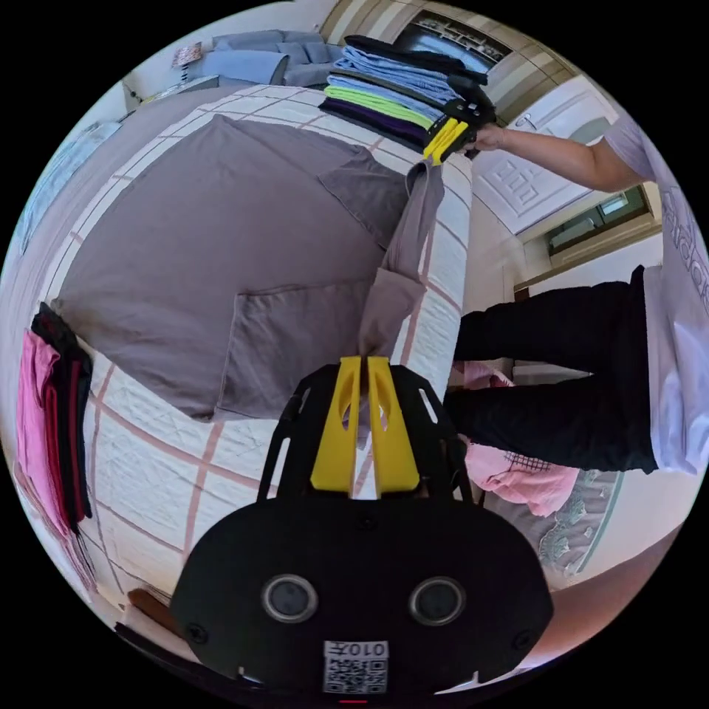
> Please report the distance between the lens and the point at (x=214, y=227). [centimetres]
about 22.4 cm
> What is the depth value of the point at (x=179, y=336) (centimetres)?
about 20.0 cm
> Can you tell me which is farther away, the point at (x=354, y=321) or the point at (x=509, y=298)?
the point at (x=509, y=298)
